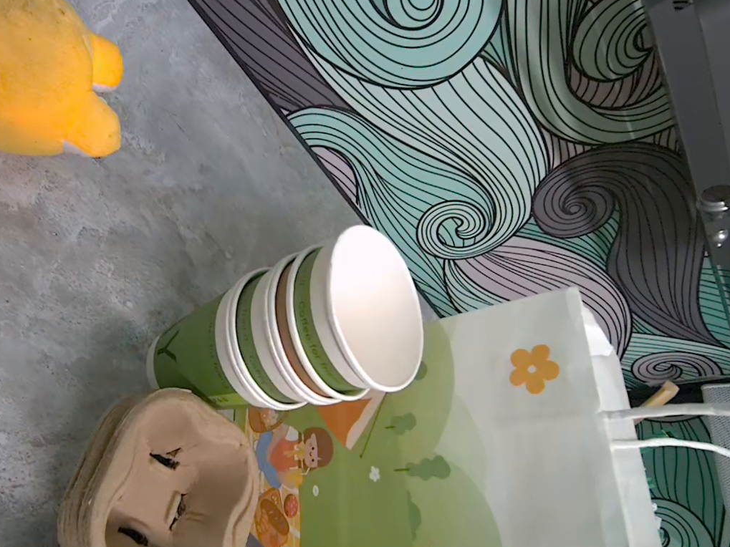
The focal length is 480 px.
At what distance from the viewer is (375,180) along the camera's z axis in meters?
0.707

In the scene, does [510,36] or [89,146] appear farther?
[510,36]

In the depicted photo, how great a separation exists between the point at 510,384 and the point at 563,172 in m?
0.463

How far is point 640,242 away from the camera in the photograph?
2.471ft

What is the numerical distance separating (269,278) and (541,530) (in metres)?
0.186

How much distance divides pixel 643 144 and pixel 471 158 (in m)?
0.184

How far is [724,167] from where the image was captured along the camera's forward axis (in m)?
0.477

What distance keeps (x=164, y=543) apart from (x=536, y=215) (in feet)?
2.055

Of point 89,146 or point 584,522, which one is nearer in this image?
point 584,522

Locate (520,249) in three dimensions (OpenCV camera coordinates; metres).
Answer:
(0.218, -0.028, 0.782)

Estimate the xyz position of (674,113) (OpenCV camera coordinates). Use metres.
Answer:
(0.232, -0.113, 0.448)

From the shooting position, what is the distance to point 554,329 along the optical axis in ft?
0.944

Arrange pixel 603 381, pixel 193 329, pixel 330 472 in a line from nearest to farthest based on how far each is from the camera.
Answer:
1. pixel 603 381
2. pixel 193 329
3. pixel 330 472

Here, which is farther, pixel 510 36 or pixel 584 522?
pixel 510 36

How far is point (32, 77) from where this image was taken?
0.247m

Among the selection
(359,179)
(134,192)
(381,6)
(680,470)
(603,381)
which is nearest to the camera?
(603,381)

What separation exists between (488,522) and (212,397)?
0.578 feet

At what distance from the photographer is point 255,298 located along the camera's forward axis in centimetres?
27.1

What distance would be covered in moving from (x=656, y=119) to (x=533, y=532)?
51.7cm

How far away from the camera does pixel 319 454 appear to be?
1.109ft

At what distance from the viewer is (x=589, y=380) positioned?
0.269m

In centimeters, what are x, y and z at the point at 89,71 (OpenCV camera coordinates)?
(-17.2, -11.7, 28.3)

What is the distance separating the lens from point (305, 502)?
33.1 centimetres
